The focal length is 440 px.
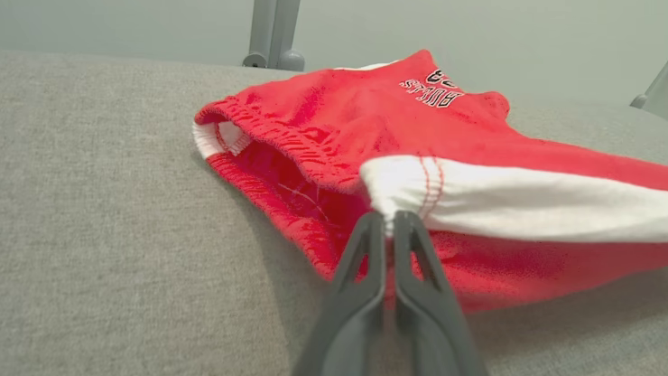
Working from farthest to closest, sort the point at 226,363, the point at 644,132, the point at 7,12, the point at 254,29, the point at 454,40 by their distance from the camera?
the point at 454,40 > the point at 254,29 > the point at 7,12 > the point at 644,132 > the point at 226,363

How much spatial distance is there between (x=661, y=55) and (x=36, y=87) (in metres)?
1.239

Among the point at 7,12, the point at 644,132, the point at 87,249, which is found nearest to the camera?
the point at 87,249

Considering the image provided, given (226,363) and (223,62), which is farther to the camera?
(223,62)

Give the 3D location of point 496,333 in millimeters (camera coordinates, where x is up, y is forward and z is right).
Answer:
(-71, 207, 80)

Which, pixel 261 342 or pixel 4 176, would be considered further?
pixel 4 176

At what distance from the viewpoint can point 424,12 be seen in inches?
29.61

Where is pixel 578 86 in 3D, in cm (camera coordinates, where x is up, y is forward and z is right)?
(23.9, 97.6, 57.1)

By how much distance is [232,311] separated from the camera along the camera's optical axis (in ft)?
0.621

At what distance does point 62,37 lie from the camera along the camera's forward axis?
1.984ft

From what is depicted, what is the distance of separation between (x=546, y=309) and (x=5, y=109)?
322 millimetres

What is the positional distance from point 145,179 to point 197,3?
18.61 inches

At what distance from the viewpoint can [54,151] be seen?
243 mm

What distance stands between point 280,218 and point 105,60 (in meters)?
0.224

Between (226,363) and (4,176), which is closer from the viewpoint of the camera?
(226,363)

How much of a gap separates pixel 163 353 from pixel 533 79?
949 mm

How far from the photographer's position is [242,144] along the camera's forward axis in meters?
0.249

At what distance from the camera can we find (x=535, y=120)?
426mm

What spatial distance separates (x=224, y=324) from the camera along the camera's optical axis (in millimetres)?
184

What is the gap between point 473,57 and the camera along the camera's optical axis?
0.842 metres

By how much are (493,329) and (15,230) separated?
22.1 cm

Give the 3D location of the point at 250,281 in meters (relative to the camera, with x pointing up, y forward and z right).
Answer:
(-0.042, 0.203, -0.037)

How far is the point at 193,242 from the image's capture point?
8.36 inches
